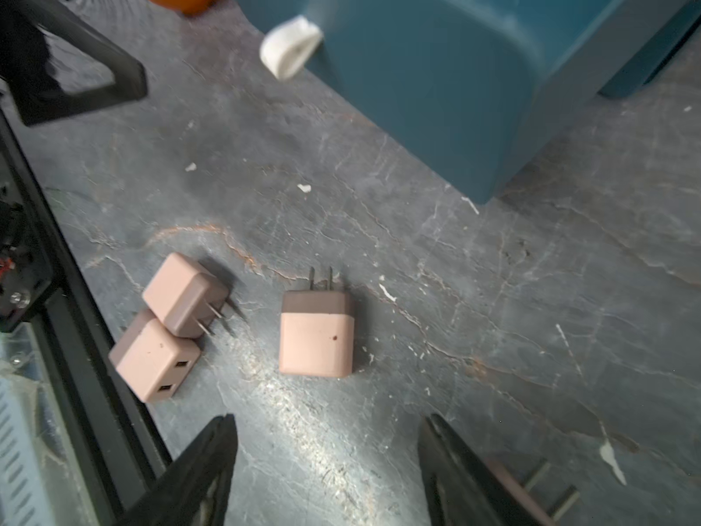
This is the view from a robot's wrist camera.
Of pixel (505, 62) and the plug @ (314, 332), the shallower in depth is pixel (505, 62).
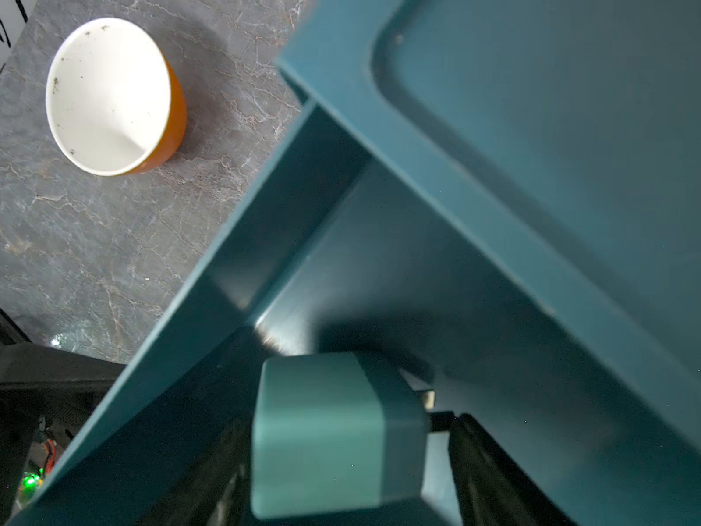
Of the small teal cube plug @ (326, 428) and pixel (99, 69), the shallower in depth is the small teal cube plug @ (326, 428).
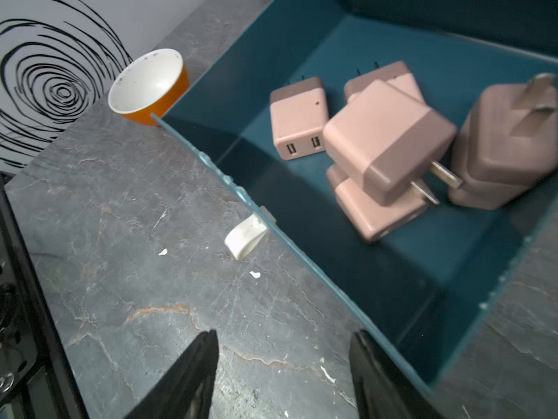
Of pixel (167, 119) and the white-lined orange bowl @ (148, 85), the shallower in depth is pixel (167, 119).
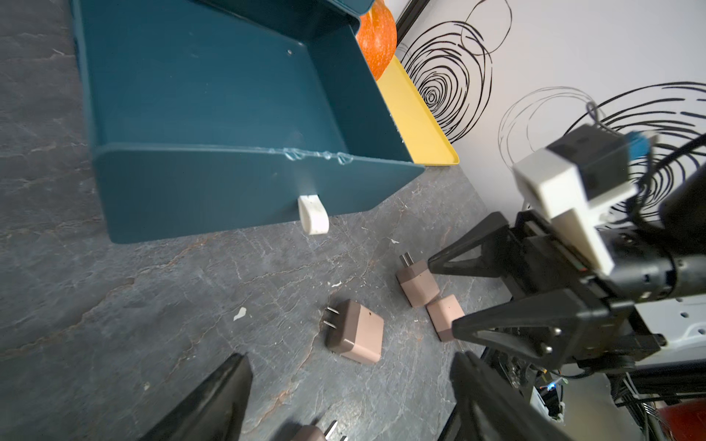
Of pixel (550, 334) and pixel (544, 192), the shallower in depth is pixel (544, 192).
